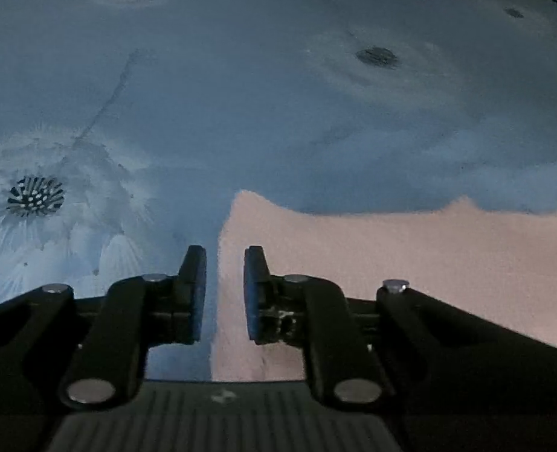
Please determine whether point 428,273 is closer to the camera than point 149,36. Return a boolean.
true

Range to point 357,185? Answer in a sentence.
It's 0.305 m away.

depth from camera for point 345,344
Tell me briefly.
Approximately 0.081 m.

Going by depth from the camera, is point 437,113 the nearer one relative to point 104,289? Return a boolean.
false

